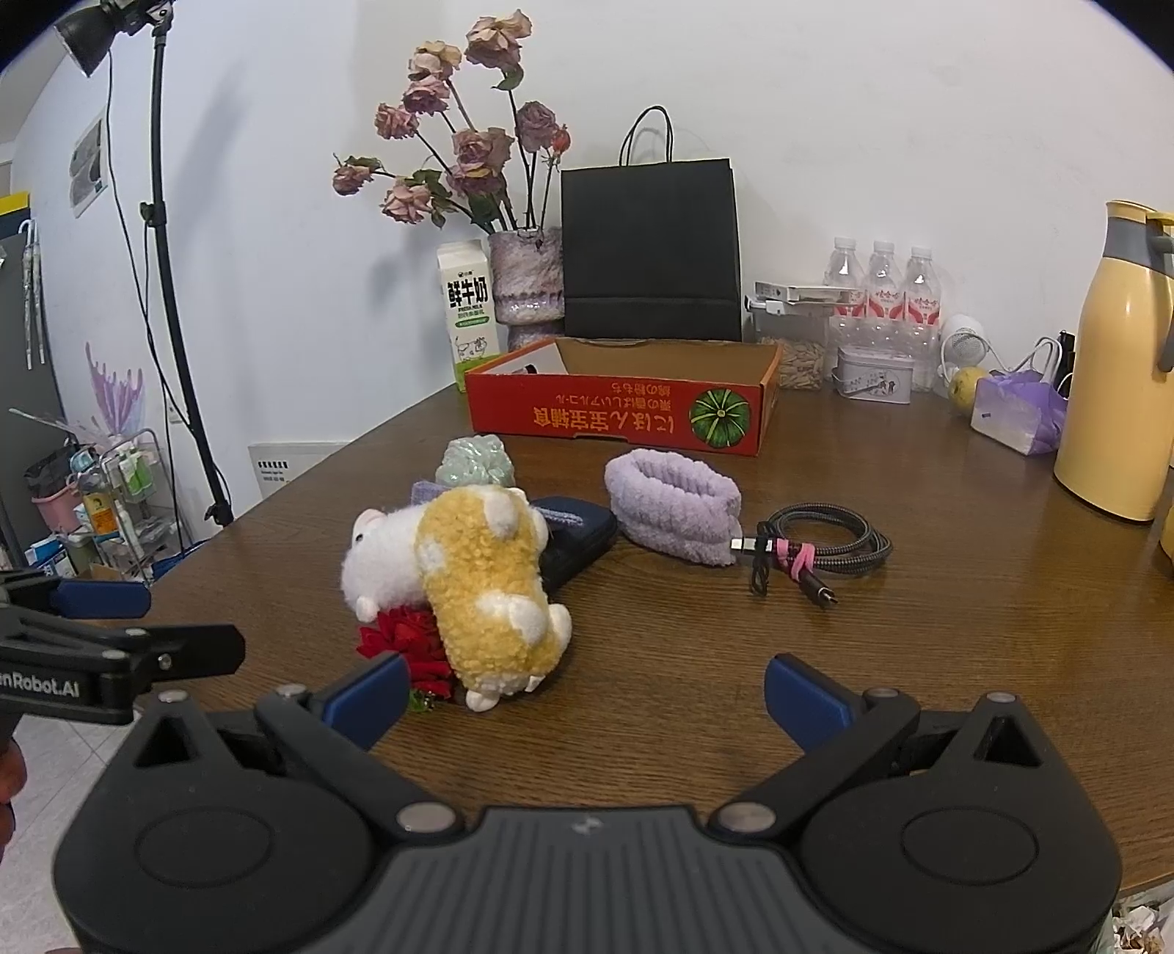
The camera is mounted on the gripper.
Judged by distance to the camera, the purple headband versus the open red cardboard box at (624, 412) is closer.
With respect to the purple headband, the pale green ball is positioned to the left in the frame.
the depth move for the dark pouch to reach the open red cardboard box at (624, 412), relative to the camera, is farther
